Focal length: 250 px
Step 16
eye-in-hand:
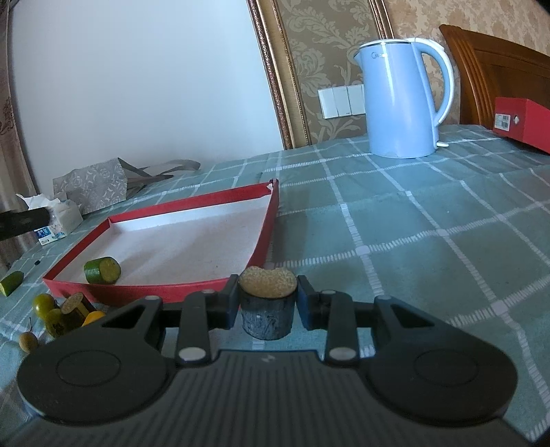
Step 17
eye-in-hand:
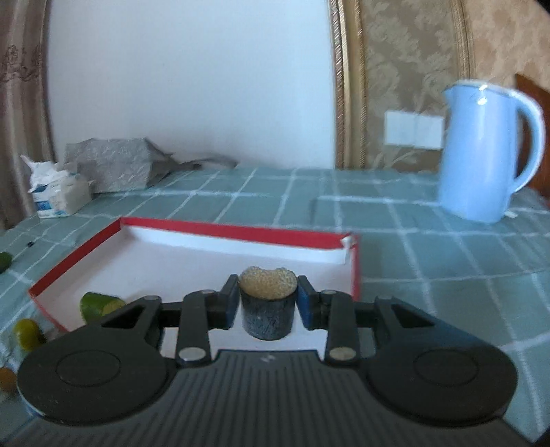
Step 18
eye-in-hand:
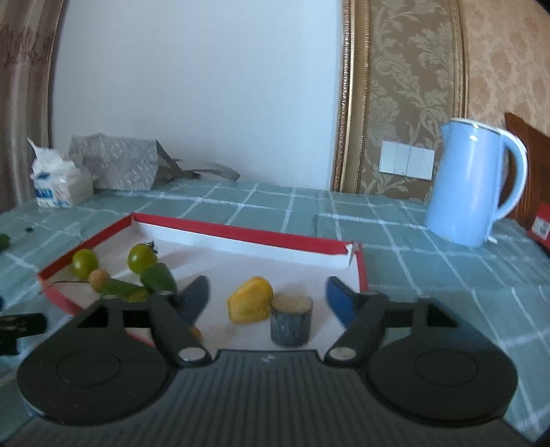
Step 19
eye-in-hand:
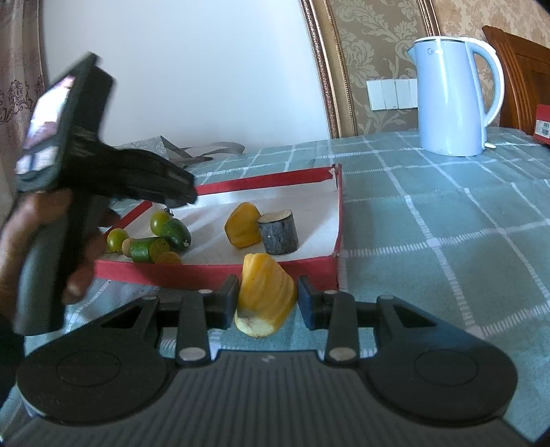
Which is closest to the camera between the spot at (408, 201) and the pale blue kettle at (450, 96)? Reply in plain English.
Closer: the spot at (408, 201)
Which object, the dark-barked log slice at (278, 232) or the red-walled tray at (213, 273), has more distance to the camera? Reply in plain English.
The more distant is the dark-barked log slice.
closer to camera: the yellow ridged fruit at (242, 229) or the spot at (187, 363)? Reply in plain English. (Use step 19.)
The spot at (187, 363) is closest.
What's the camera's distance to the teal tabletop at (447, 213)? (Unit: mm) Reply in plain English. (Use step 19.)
Its depth is about 235 mm.
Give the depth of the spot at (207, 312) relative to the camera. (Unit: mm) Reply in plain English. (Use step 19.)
Somewhere near 87 mm.
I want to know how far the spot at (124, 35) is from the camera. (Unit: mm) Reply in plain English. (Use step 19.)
Roughly 704 mm.
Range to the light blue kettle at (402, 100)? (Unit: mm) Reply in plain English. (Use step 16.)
The camera is 391 mm from the light blue kettle at (402, 100).
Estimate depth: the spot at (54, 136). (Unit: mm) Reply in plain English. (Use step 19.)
Somewhere near 108 mm.
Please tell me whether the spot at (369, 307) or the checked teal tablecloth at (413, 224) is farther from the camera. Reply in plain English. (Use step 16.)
The checked teal tablecloth at (413, 224) is more distant.
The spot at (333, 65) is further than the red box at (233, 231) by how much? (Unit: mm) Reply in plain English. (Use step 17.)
Around 240 mm, I think.
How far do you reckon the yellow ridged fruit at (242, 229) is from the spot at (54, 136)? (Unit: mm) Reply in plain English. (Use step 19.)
Estimated: 189 mm.
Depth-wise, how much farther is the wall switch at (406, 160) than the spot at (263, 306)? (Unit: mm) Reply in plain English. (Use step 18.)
Roughly 438 mm farther from the camera.
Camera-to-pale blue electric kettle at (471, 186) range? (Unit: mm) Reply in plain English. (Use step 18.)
The pale blue electric kettle at (471, 186) sits about 359 mm away.
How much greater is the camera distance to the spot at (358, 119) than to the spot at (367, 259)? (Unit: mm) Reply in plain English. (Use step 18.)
Depth difference is 288 mm.
